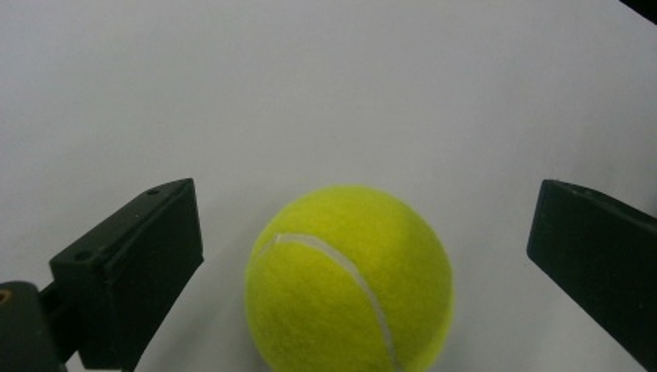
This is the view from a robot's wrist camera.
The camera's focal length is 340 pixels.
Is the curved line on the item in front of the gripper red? No, the curved line is white or pale grey rather than red.
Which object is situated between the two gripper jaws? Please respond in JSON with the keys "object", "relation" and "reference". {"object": "tennis ball", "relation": "between", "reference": "gripper jaws"}
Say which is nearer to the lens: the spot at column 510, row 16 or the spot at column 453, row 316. The spot at column 453, row 316.
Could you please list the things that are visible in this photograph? The photograph shows a yellow-green tennis ball, a plain pale grey surface and the dark jaws of a gripper.
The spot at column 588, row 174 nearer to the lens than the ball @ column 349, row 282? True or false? False.
